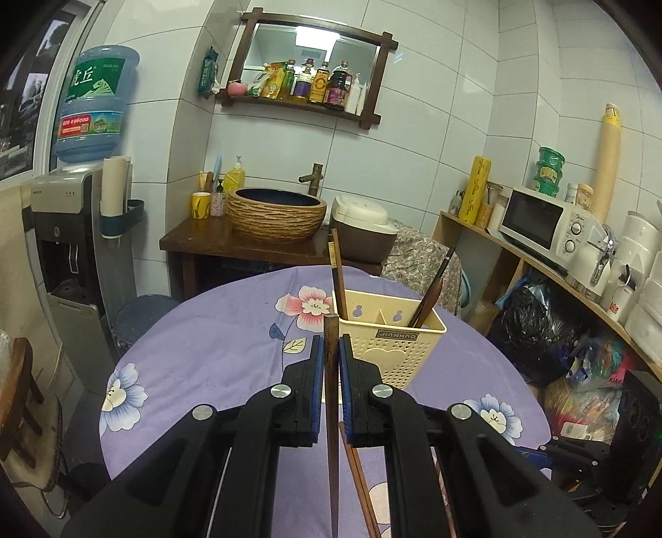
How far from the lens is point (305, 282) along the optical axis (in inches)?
24.73

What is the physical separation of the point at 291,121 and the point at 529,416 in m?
1.347

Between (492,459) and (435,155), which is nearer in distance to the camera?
(492,459)

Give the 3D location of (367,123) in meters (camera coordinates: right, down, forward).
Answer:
(0.169, -0.728, 1.030)

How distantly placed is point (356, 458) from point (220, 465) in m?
0.268

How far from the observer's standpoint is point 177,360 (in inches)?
12.85

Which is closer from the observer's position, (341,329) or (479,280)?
(341,329)

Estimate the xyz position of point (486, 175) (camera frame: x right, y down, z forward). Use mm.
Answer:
(793, -524, 1047)

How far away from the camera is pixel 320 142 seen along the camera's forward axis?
1.086 meters

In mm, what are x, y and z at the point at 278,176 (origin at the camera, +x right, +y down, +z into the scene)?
(-254, -485, 1127)

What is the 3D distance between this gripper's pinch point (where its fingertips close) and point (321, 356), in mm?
28

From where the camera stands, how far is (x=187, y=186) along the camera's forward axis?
0.878 m

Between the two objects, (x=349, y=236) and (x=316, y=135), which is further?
(x=316, y=135)

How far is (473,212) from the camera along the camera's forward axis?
44.74 inches

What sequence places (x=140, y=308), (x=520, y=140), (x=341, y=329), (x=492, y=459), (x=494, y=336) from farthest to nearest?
1. (x=520, y=140)
2. (x=494, y=336)
3. (x=140, y=308)
4. (x=341, y=329)
5. (x=492, y=459)

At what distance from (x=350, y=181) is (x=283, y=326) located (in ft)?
3.100

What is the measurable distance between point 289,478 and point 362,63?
1475 millimetres

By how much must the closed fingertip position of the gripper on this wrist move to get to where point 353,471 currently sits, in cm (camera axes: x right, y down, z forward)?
(2.7, 20.0, 11.1)

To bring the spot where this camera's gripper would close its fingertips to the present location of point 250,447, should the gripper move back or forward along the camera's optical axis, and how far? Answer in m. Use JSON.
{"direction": "back", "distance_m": 0.077}

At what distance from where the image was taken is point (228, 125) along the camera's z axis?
37.96 inches

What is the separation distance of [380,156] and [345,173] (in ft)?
0.671

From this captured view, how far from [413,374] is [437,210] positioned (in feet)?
4.086

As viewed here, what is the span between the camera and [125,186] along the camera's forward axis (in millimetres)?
503

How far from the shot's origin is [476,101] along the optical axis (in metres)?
1.044

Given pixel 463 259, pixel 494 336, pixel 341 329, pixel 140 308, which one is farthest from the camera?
pixel 463 259

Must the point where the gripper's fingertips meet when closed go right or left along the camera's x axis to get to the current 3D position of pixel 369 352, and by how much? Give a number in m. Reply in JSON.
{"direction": "right", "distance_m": 0.046}

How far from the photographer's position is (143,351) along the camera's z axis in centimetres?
31.0
